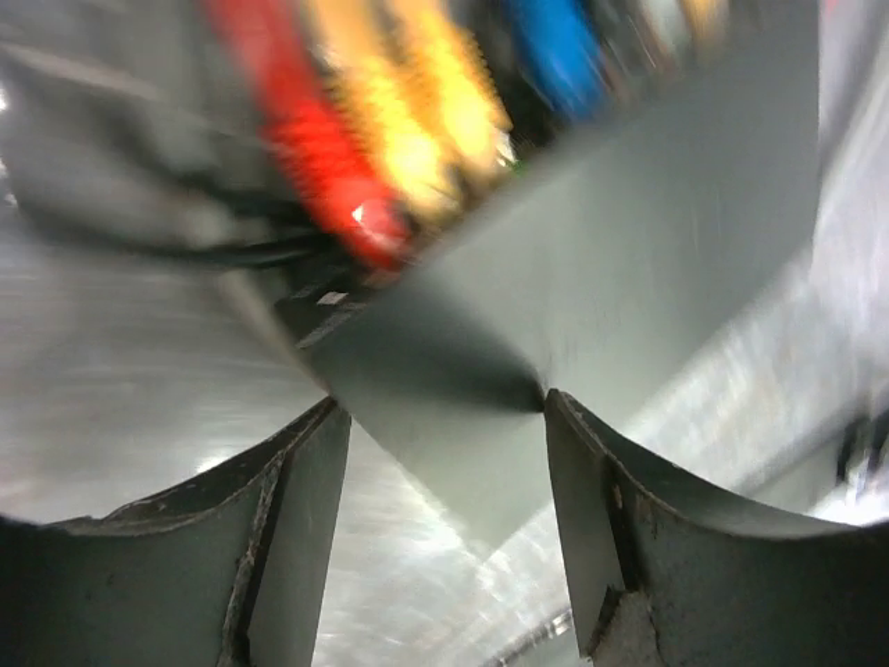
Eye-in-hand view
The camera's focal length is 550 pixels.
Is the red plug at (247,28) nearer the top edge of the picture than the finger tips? Yes.
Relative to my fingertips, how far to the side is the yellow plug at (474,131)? Best guess: 7 mm to the right.
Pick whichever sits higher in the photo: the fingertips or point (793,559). In the photo, the fingertips appear higher than point (793,559).
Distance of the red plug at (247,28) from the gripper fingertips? 98 mm in a straight line.
